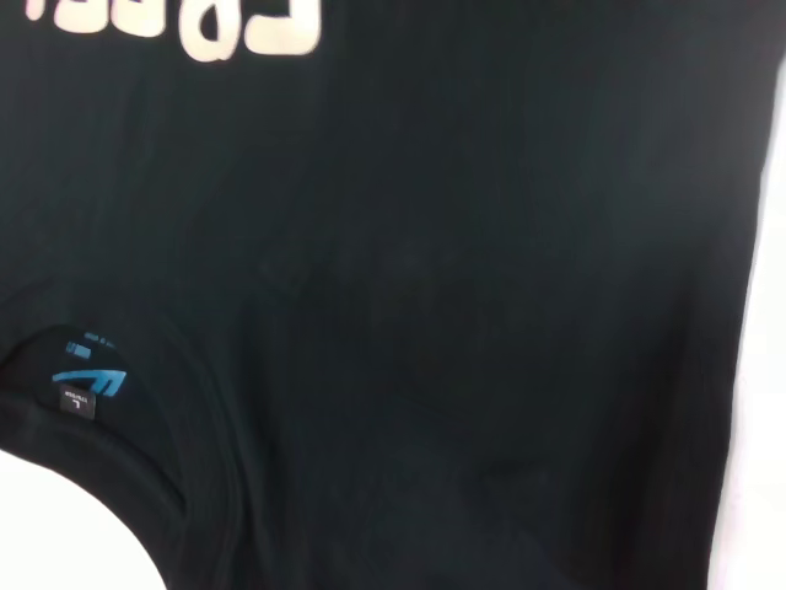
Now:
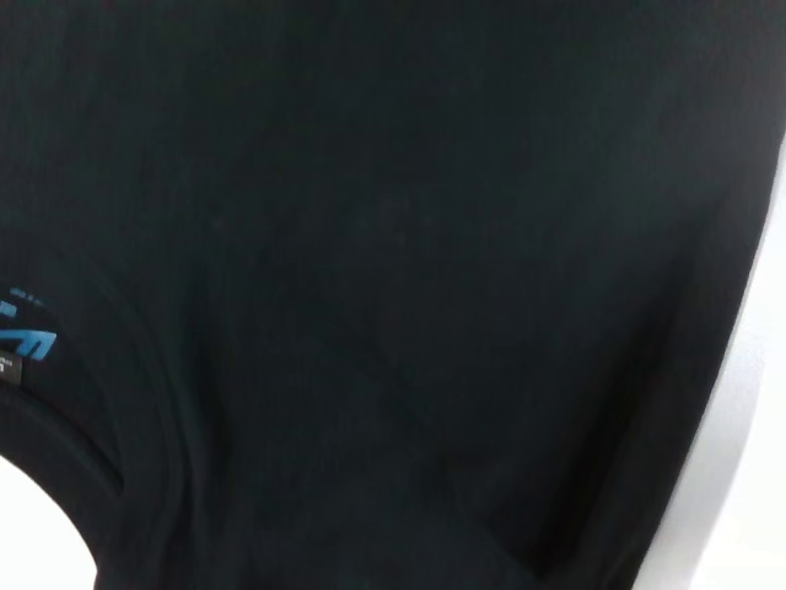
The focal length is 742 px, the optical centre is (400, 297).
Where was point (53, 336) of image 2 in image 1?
[123, 374]
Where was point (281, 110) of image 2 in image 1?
[317, 164]
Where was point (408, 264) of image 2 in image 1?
[432, 296]
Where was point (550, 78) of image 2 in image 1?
[550, 125]
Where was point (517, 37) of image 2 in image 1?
[520, 91]
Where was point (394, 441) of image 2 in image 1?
[427, 457]
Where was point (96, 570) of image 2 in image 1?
[164, 587]
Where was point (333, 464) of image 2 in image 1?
[373, 480]
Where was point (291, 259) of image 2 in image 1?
[329, 296]
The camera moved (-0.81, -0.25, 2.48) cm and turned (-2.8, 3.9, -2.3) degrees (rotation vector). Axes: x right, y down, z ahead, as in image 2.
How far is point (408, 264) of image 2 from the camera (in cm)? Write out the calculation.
Match in image 1: (432, 296)
Lens distortion: small
Without the rotation = (432, 296) rotated by (2.8, -3.9, 2.3) degrees = (382, 260)
Parallax in x = 382 - 408 = -26 px
Pixels from centre = 382 - 400 = -18 px
Depth = (focal length * move right - pixels from centre * move ahead) / parallax = (742 * (-0.81) - (-18) * 2.48) / (-26) = (-601.02 - (-44.64)) / (-26) = -556.38 / (-26) = 21.4 cm
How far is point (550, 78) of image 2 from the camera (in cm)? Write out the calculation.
Match in image 1: (550, 125)
Lens distortion: small
Without the rotation = (550, 125) rotated by (2.8, -3.9, 2.3) degrees = (507, 94)
Parallax in x = 507 - 550 = -43 px
Pixels from centre = 507 - 400 = 107 px
Depth = (focal length * move right - pixels from centre * move ahead) / parallax = (742 * (-0.81) - 107 * 2.48) / (-43) = (-601.02 - 265.36) / (-43) = -866.38 / (-43) = 20.1 cm
